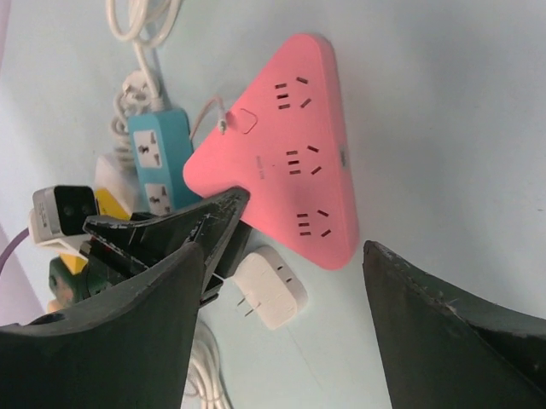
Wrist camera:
Which object lies further away from the lens, the surface at (446,201) or the teal power strip @ (153,163)? Answer in JSON.
Answer:
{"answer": "teal power strip @ (153,163)"}
Between the surface at (430,159) and the surface at (200,282), what's the distance in centimeters? Answer in JSON.
Answer:
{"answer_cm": 15.4}
Tell me the distance between the surface at (432,177) and the teal power strip @ (153,163). Use centimeters. Answer in JSON.
Answer:
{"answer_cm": 24.0}
Report the point-to-point distance between the surface at (446,201) and the surface at (68,136). Use centimeters. Answer in JSON.
Answer:
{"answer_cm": 49.0}
Give the depth of the surface at (430,159) relative to the camera. Use centimeters. Answer in JSON.
Answer:
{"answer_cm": 21.7}
What's the depth of the surface at (200,282) in this frame in centimeters? Answer in JSON.
Answer:
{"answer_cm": 14.1}
i need the depth for the surface at (158,121)
Use centimeters. Answer in JSON.
Answer:
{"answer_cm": 32.0}
